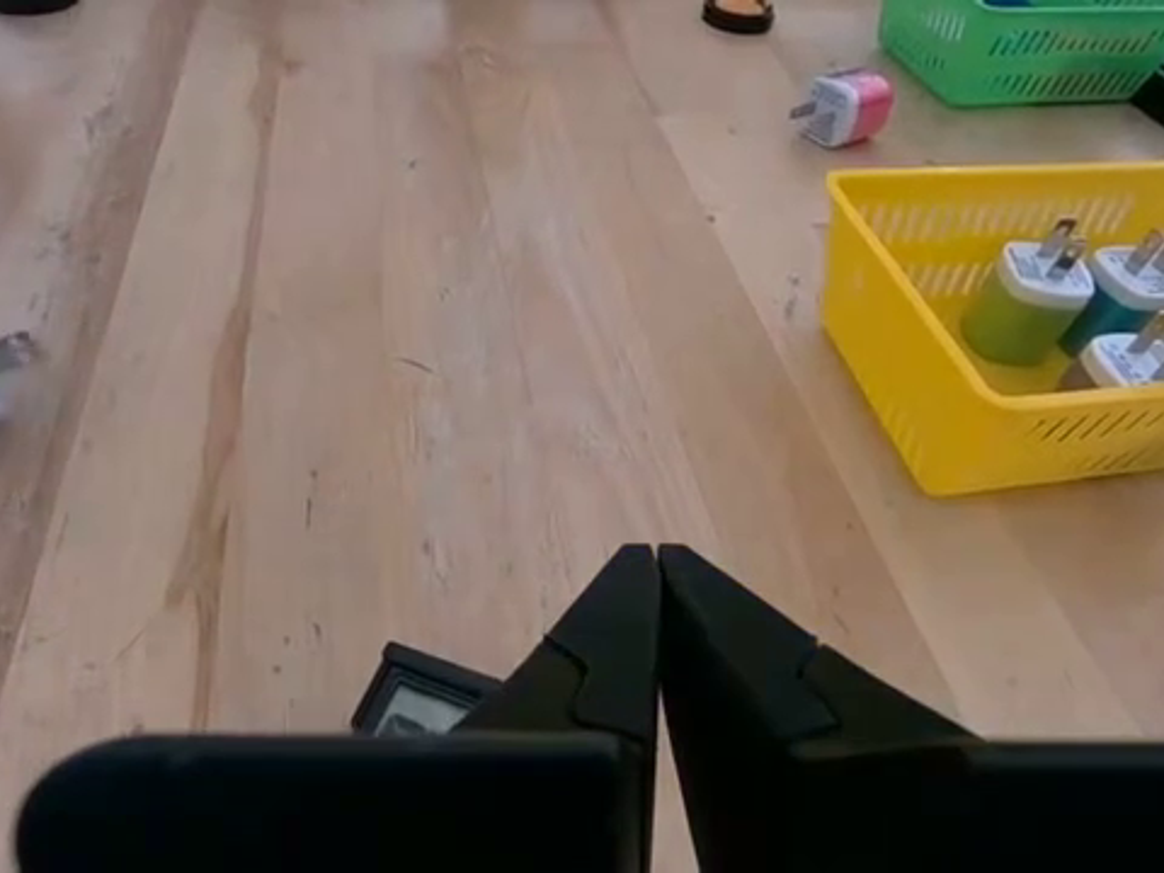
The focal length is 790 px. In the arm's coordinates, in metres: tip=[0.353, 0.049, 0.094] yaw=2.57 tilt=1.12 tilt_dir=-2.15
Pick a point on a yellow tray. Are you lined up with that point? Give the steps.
Yellow tray: pixel (990, 435)
Going straight down, the gripper lands at: (609, 814)
Error right in the picture ≈ 0.105 m
Error up in the picture ≈ 0.089 m
Picture right, in the arm's axes = (cos(yaw), sin(yaw)) = (cos(2.57), sin(2.57)) = (-0.841, 0.541)
Picture up, in the arm's axes = (-sin(yaw), cos(yaw)) = (-0.541, -0.841)
Move = error right · picture right + error up · picture up = 0.105 · (-0.841, 0.541) + 0.089 · (-0.541, -0.841) = (-0.136, -0.018) m
Goal = tip + move = (0.353, 0.049) + (-0.136, -0.018) = (0.217, 0.031) m
Distance to move = √((-0.136)² + (-0.018)²) = 0.137 m
Lined up (within 0.02 m)? 0.137 ≥ 0.02, so no
